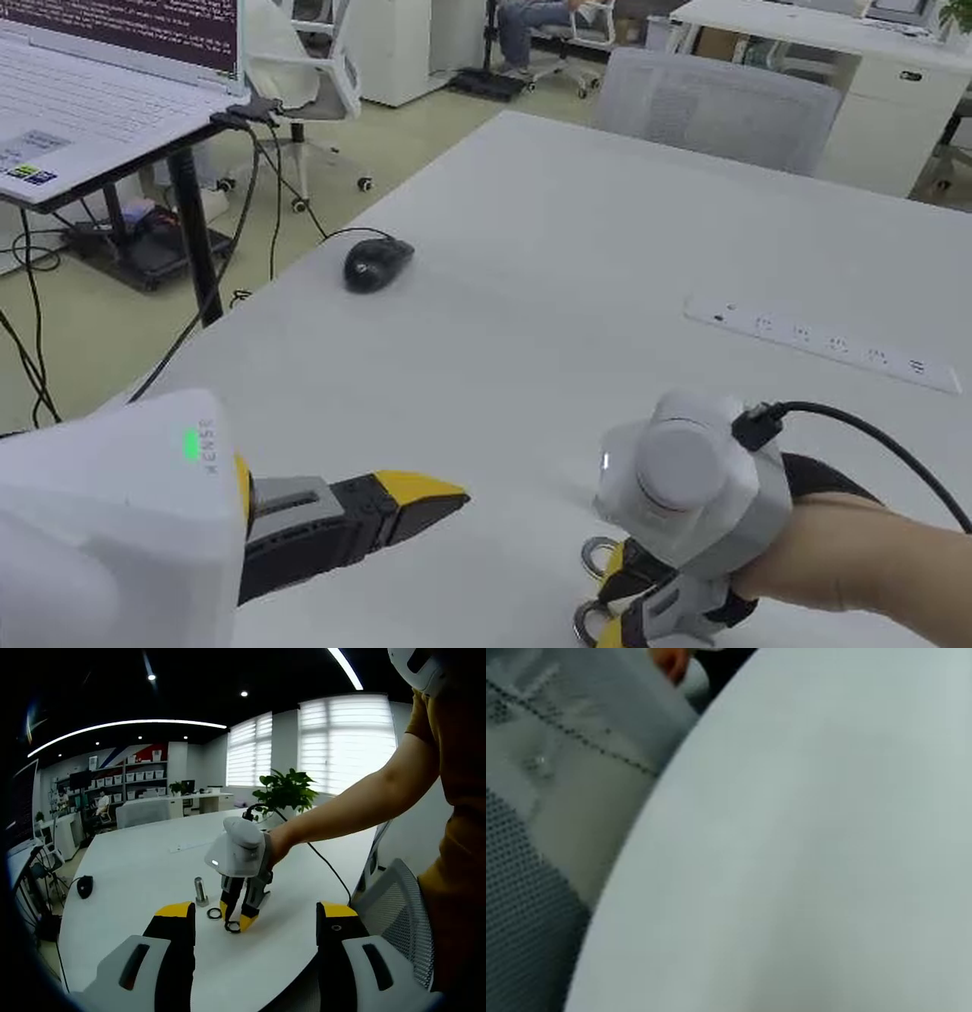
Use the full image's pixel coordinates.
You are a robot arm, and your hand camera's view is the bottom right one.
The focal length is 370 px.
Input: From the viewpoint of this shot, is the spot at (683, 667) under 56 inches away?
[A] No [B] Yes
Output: B
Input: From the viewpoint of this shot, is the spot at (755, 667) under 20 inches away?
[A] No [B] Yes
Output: B
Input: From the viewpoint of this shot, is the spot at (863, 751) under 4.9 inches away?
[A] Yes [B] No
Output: B
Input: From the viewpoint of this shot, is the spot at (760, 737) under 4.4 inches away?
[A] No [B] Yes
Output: A
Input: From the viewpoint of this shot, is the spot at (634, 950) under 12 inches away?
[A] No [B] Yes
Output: B
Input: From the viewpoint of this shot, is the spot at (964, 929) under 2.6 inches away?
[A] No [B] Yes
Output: A
